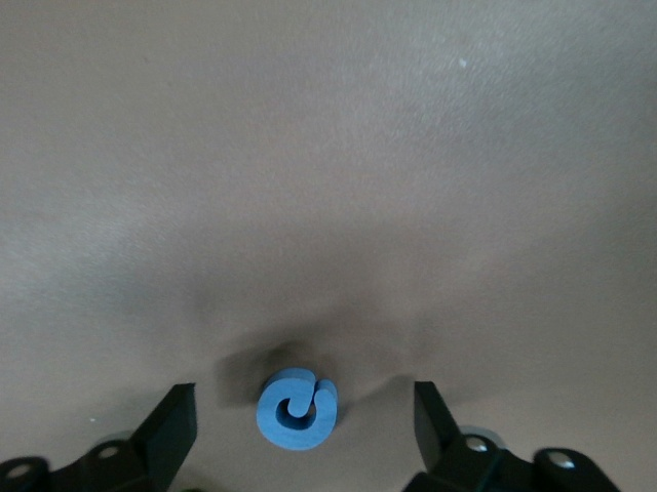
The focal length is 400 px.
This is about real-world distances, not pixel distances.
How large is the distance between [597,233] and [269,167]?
0.13 metres

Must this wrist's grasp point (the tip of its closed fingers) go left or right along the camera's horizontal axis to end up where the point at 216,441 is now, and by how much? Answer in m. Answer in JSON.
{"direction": "left", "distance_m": 0.038}

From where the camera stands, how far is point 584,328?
0.15 meters

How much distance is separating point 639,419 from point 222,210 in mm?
186

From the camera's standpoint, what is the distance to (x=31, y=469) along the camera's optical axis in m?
0.10

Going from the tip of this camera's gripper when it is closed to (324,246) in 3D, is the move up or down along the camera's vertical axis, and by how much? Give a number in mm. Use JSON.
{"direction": "up", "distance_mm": 60}

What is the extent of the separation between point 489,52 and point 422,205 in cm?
5.8

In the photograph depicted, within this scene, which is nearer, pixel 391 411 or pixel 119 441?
pixel 119 441

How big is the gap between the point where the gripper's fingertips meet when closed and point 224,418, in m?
0.04

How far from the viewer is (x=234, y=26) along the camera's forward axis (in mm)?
141

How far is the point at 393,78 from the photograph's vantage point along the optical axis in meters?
0.14

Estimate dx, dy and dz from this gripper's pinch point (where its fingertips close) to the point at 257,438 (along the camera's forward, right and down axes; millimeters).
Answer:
(3, -20, 21)

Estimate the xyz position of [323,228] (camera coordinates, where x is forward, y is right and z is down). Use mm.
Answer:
(151, -3, -7)

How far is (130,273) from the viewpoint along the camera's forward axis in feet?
0.51

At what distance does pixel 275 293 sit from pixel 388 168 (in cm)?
6.5

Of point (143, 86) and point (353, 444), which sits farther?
point (353, 444)

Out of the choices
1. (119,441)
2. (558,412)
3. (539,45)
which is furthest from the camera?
(558,412)

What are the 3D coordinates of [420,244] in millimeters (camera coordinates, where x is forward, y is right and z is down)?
(151, 34, -1)

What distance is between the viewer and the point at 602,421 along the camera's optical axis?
0.16m

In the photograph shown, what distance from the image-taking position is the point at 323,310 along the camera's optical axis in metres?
0.16

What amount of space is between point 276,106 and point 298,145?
0.052 feet

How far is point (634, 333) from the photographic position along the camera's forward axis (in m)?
0.15

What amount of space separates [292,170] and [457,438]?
103mm

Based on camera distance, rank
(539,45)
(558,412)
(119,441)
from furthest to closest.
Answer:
1. (558,412)
2. (539,45)
3. (119,441)

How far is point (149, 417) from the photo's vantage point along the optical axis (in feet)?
0.41

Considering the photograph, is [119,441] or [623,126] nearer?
[119,441]

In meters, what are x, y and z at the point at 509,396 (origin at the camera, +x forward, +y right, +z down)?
(0.160, 0.073, 0.060)
